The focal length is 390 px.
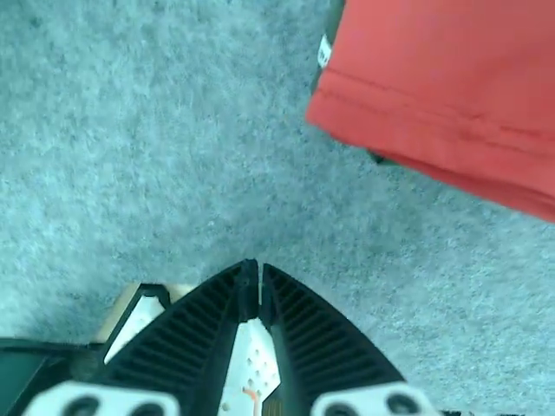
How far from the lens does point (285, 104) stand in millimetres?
187

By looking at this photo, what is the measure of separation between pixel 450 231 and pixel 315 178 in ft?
0.265

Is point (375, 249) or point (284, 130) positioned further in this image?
point (375, 249)

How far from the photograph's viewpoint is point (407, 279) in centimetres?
22.8

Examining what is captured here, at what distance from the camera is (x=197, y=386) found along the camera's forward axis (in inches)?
3.23

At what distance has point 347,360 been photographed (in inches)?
3.51

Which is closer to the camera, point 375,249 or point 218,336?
point 218,336

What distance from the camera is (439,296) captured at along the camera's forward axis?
0.766 feet

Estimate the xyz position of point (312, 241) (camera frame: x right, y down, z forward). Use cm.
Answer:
(1.5, 1.8, 21.9)

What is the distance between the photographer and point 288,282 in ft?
0.401

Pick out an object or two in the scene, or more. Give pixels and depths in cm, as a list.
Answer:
- red shirt (442, 96): 12.3 cm

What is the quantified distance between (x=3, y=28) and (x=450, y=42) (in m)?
0.188

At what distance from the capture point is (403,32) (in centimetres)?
11.6

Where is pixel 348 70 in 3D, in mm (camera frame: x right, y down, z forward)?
(19, -43, 121)

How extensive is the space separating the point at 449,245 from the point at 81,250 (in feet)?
0.683

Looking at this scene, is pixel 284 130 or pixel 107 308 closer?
pixel 284 130

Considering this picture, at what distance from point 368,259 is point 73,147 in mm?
168

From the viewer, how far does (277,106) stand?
0.187m
